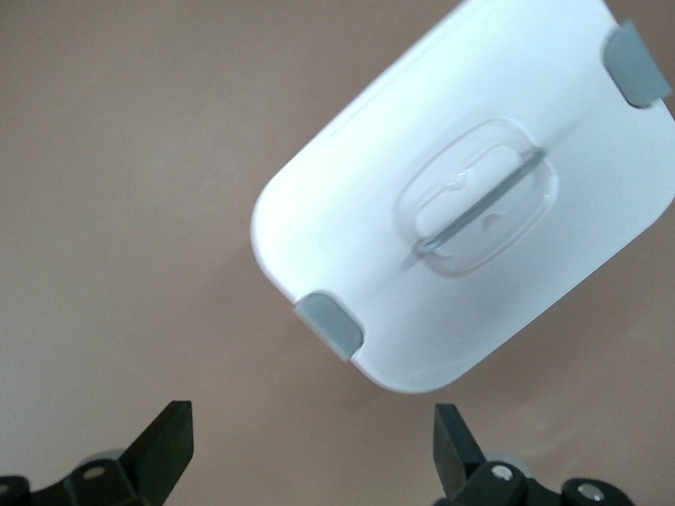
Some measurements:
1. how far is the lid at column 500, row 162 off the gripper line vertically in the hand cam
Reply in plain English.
In the gripper frame, the vertical correction needed to align with the lid is 12 centimetres up.
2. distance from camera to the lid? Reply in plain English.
The z-distance from the camera to the lid is 32 centimetres.
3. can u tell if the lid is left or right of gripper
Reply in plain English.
Aligning the TCP with the lid requires a shift to the right.
